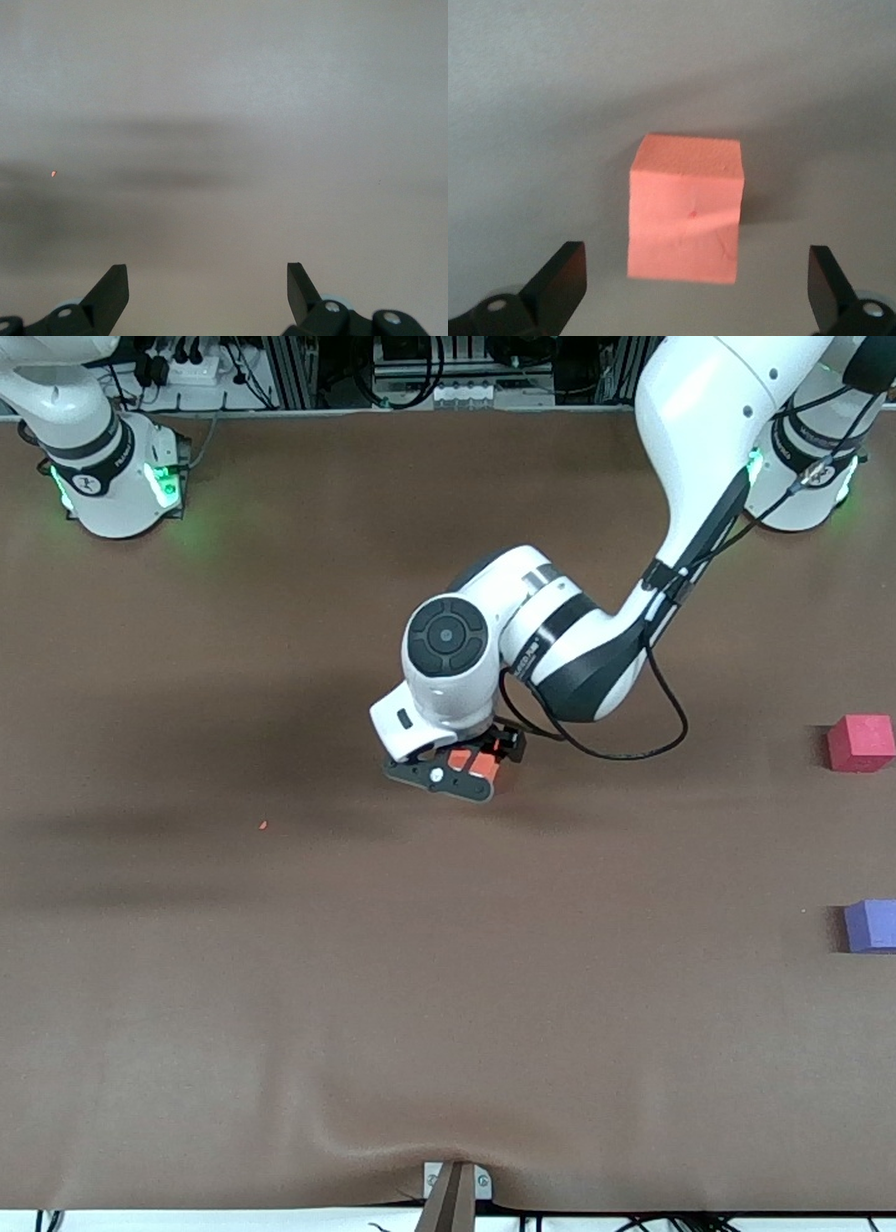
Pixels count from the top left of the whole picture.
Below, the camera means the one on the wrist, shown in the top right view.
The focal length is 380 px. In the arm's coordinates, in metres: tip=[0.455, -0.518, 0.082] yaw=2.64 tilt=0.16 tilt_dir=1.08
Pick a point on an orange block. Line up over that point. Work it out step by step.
Orange block: at (686, 208)
Spot straight below the gripper: (700, 230)
Error right in the image ≈ -0.007 m
Error up in the image ≈ 0.012 m
Image right, in the arm's axes = (cos(yaw), sin(yaw)) = (cos(2.64), sin(2.64)) = (-0.877, 0.481)
Image up, in the arm's axes = (-sin(yaw), cos(yaw)) = (-0.481, -0.877)
Move = error right × image right + error up × image up = -0.007 × (-0.877, 0.481) + 0.012 × (-0.481, -0.877) = (0.000, -0.014) m
Target = tip + move = (0.455, -0.518) + (0.000, -0.014) = (0.455, -0.532) m
Length of the move = √(0.000² + (-0.014)²) = 0.014 m
Lined up to begin with (within 0.02 m)? 0.014 < 0.02, so yes
